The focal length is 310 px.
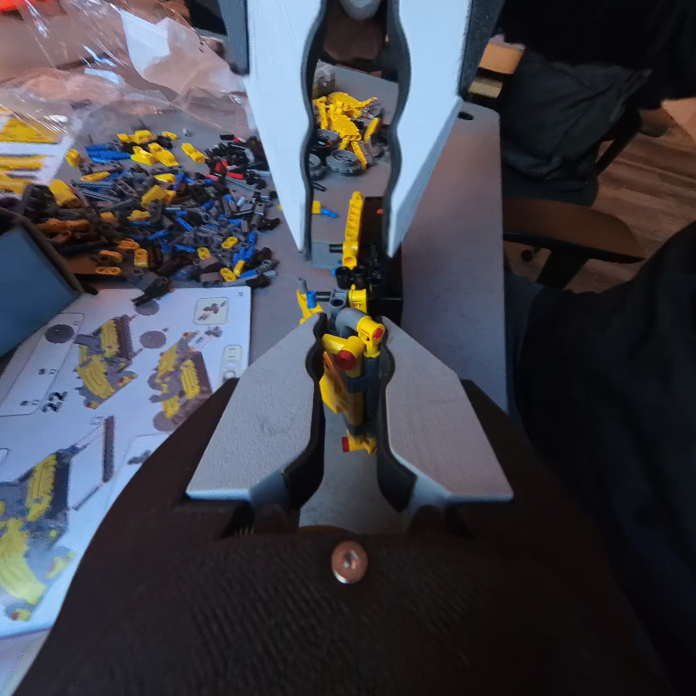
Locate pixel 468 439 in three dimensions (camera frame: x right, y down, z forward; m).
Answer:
(0.030, 0.023, 0.075)

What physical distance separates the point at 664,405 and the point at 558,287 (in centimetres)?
33.4

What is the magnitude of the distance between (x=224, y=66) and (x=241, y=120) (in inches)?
3.90

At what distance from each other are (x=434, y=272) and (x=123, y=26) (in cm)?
39.6

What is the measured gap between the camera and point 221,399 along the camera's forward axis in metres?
0.087

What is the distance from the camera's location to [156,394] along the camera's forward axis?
17.3 centimetres

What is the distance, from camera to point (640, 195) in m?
1.991

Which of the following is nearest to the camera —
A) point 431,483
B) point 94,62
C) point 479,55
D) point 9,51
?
point 431,483

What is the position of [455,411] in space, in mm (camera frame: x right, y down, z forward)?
(29, 17, 83)

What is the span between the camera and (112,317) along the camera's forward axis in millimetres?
201

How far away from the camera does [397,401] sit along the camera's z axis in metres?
0.087

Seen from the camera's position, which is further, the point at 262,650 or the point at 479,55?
the point at 479,55

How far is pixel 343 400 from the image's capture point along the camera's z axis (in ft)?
0.443

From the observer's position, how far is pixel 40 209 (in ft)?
0.798

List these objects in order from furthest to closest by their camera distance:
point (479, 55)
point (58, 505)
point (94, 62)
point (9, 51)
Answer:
1. point (9, 51)
2. point (94, 62)
3. point (58, 505)
4. point (479, 55)

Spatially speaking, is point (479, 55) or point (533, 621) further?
point (479, 55)

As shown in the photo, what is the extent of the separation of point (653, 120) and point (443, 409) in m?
1.296

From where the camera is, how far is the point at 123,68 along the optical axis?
0.358m

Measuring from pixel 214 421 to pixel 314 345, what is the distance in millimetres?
42

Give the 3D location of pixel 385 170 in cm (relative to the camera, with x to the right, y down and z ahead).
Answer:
(4.5, -21.4, 37.0)

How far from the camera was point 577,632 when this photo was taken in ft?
0.138

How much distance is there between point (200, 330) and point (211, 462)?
15.5 centimetres
